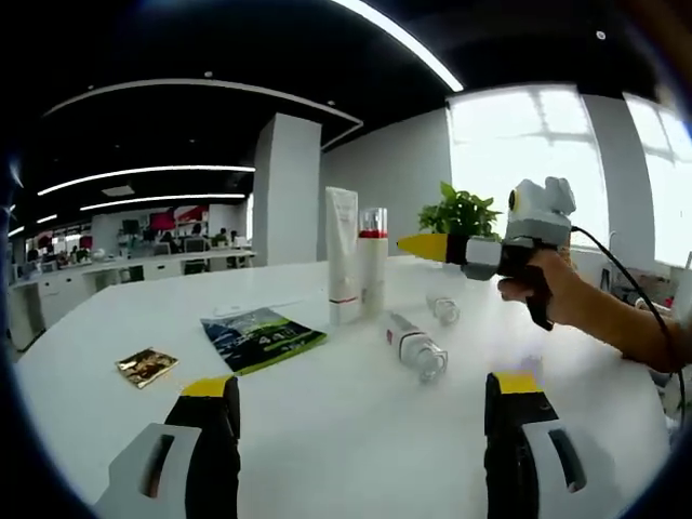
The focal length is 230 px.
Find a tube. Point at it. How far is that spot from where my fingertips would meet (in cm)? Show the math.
Where the fingertips would meet: pixel (352, 360), depth ≈ 12.4 cm
Tube: pixel (342, 202), depth ≈ 29.6 cm
Forward = object depth − fingertip depth = 29.6 − 12.4 = 17.2 cm
Right of the fingertips ≈ -1.7 cm
Down from the fingertips ≈ -14.3 cm
Total distance = √(forward² + right² + down²) = √(17.2² + (-1.7)² + (-14.3)²) = 22.4 cm
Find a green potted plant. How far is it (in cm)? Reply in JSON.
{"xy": [462, 213], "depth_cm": 83.6}
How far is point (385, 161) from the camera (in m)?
2.632
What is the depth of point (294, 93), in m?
1.992
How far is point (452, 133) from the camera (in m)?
2.062
